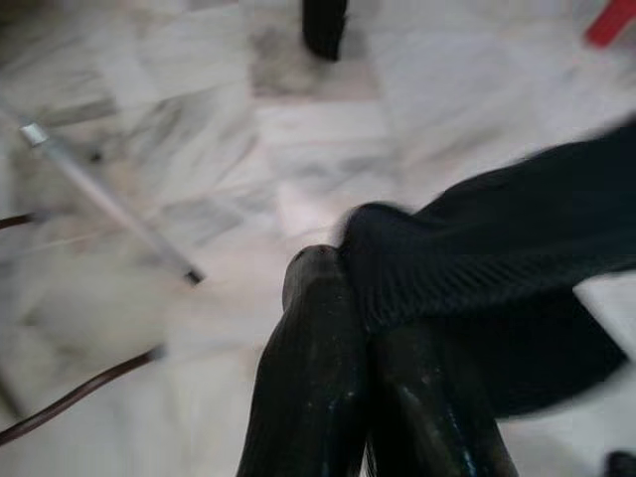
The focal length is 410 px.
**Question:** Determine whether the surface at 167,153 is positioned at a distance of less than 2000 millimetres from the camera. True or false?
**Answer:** true

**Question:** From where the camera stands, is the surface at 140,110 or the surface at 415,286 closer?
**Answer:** the surface at 415,286

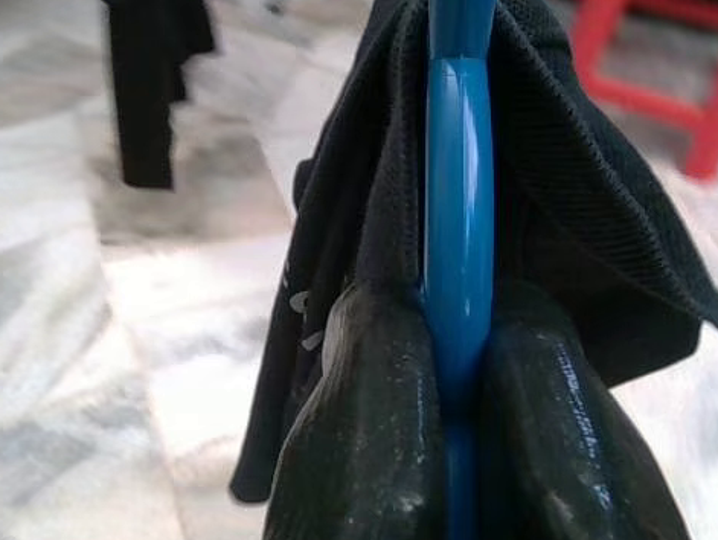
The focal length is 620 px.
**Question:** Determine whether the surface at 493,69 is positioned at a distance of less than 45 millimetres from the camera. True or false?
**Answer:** false

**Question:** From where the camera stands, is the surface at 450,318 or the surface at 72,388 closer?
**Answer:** the surface at 450,318

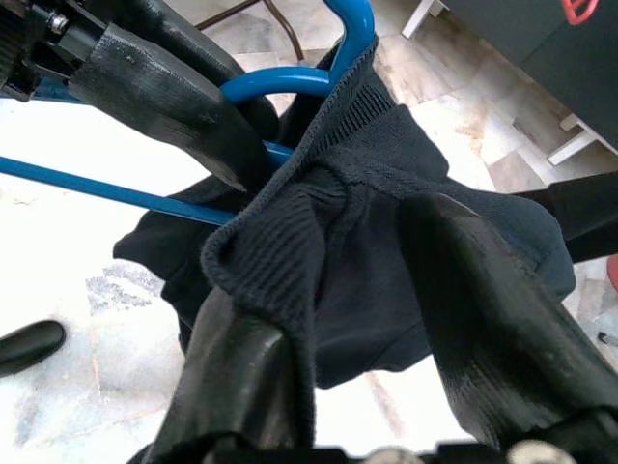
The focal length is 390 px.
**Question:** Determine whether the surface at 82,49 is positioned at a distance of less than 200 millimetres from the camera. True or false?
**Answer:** true

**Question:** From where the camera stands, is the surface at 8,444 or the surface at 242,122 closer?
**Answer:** the surface at 242,122

